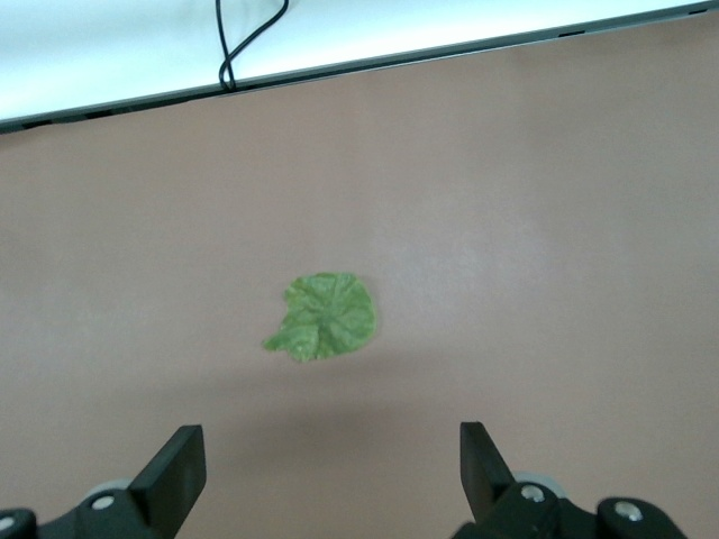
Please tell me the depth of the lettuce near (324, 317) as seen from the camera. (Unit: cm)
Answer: 53.6 cm
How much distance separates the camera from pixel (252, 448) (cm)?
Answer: 52.6 cm
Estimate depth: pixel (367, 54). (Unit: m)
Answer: 0.569 m
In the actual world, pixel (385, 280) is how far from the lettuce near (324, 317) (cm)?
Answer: 8.9 cm
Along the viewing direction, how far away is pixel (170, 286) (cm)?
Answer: 55.4 cm
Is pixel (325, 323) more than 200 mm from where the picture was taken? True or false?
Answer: True
